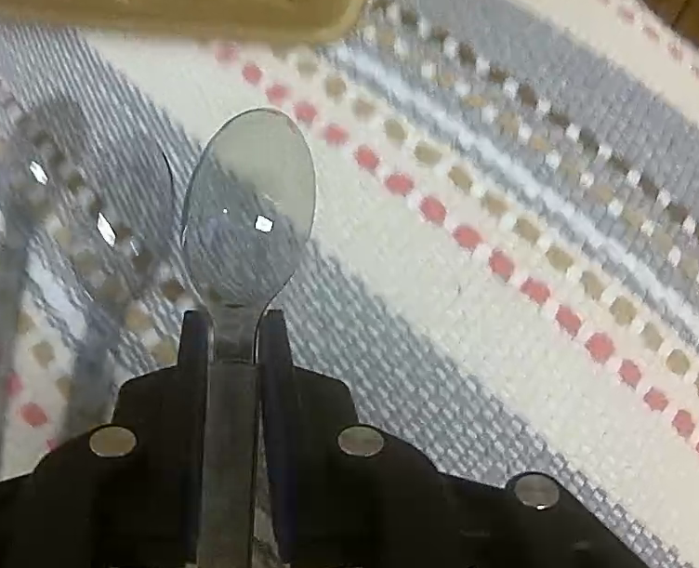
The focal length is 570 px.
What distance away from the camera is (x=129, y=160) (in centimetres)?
17.2

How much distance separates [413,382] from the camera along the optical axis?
0.503ft

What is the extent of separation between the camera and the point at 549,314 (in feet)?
0.521

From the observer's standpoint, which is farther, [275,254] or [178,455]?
[275,254]

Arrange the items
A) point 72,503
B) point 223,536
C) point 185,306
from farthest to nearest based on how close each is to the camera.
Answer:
point 185,306 > point 223,536 > point 72,503

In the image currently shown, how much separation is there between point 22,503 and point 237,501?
0.205 feet

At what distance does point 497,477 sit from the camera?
0.146 m

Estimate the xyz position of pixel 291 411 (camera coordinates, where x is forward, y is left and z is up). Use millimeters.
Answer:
(94, 9, -21)

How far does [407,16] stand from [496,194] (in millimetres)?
76

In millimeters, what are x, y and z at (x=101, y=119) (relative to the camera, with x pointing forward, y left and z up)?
(177, 84, 56)

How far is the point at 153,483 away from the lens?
7.5 centimetres

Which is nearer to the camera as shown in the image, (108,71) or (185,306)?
(185,306)

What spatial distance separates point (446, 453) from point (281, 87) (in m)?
0.125

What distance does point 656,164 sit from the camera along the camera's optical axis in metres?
0.174

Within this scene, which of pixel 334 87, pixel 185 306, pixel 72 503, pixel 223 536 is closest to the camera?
pixel 72 503

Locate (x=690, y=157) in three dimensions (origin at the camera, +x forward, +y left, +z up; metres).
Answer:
(0.175, -0.124, 0.038)

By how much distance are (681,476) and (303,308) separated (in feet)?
0.417

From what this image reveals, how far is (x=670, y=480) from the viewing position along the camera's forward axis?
0.144 m

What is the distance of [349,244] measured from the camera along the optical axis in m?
0.165

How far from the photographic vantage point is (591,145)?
17.6 cm

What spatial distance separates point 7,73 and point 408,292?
17.2 centimetres

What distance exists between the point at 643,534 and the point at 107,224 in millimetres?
188

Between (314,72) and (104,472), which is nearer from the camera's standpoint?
(104,472)
